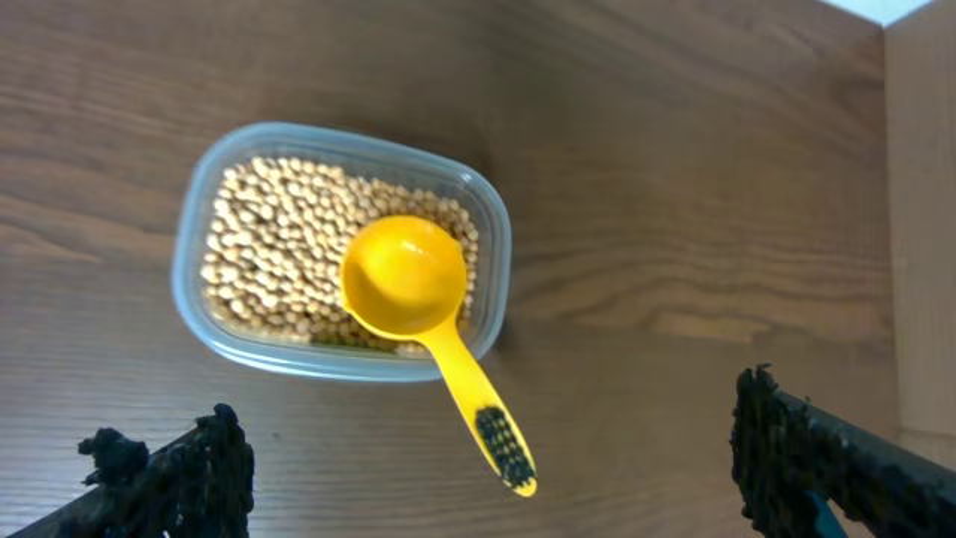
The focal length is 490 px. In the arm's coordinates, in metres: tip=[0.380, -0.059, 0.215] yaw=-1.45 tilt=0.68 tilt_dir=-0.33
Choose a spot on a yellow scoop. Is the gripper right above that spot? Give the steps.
Yellow scoop: pixel (404, 263)
Going straight down, the gripper lands at: (369, 387)
Gap right in the image ≈ 0.017 m
Gap up in the image ≈ 0.063 m
Image right, in the arm's axes = (cos(yaw), sin(yaw)) = (cos(-1.45), sin(-1.45)) = (0.121, -0.993)
Image up, in the arm's axes = (-sin(yaw), cos(yaw)) = (0.993, 0.121)
Move = gap right * image right + gap up * image up = 0.017 * (0.121, -0.993) + 0.063 * (0.993, 0.121) = (0.065, -0.009) m
Goal = tip + move = (0.380, -0.059) + (0.065, -0.009) = (0.445, -0.068) m
Length of the move = sqrt(0.065^2 + (-0.009)^2) = 0.066 m
Lined up (within 0.02 m)? 0.066 >= 0.02, so no
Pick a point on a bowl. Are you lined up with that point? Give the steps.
Bowl: pixel (369, 157)
Going straight down, the gripper lands at: (369, 387)
Gap right in the image ≈ -0.006 m
Gap up in the image ≈ 0.117 m
Image right, in the arm's axes = (cos(yaw), sin(yaw)) = (cos(-1.45), sin(-1.45)) = (0.121, -0.993)
Image up, in the arm's axes = (-sin(yaw), cos(yaw)) = (0.993, 0.121)
Move = gap right * image right + gap up * image up = -0.006 * (0.121, -0.993) + 0.117 * (0.993, 0.121) = (0.115, 0.020) m
Goal = tip + move = (0.380, -0.059) + (0.115, 0.020) = (0.495, -0.039) m
Length of the move = sqrt(0.115^2 + 0.020^2) = 0.117 m
Lined up (within 0.02 m)? 0.117 >= 0.02, so no
